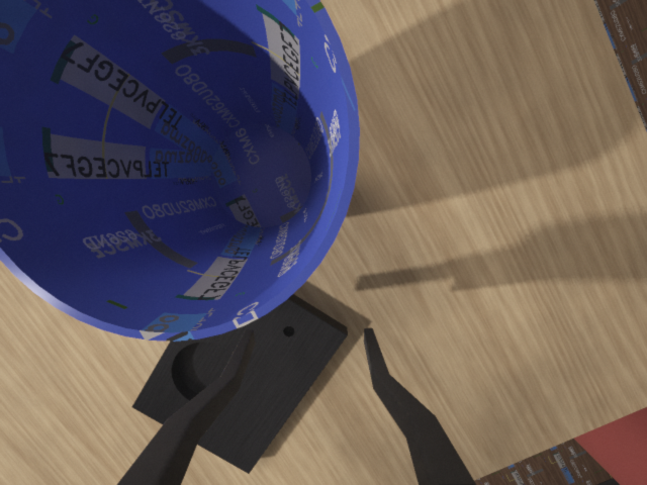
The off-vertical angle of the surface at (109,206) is 8 deg.
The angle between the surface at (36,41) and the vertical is 3 deg.
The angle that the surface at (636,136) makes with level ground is 0 deg.
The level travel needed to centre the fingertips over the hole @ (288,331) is 2 centimeters.
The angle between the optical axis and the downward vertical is 9 deg.
